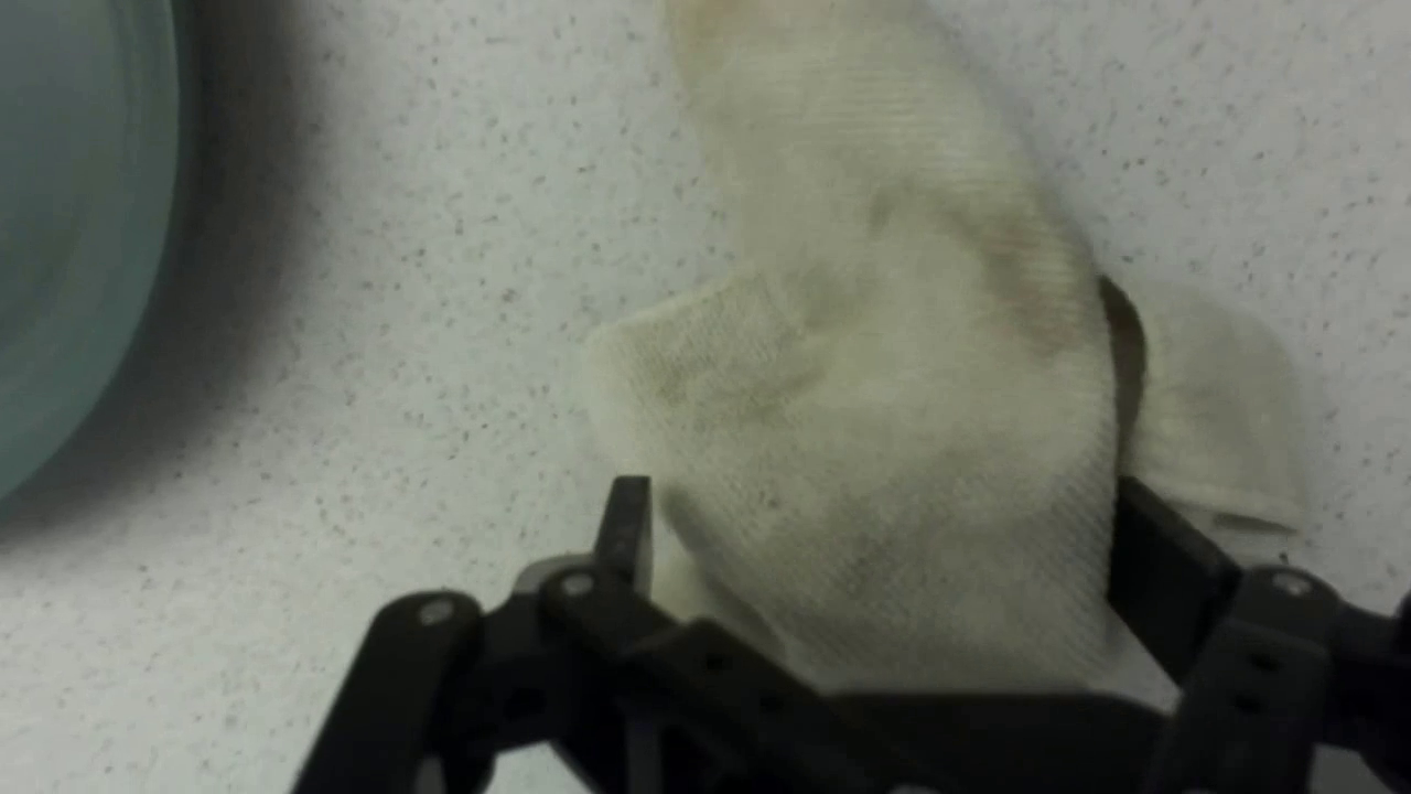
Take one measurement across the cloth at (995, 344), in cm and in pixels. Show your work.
True size ≈ 16.4 cm
Edge pixels: (589, 344), (1282, 344)
Size in the image = 1282 - 589 = 693 px
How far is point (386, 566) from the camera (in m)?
0.231
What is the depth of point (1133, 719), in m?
0.090
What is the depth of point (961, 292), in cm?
17.1
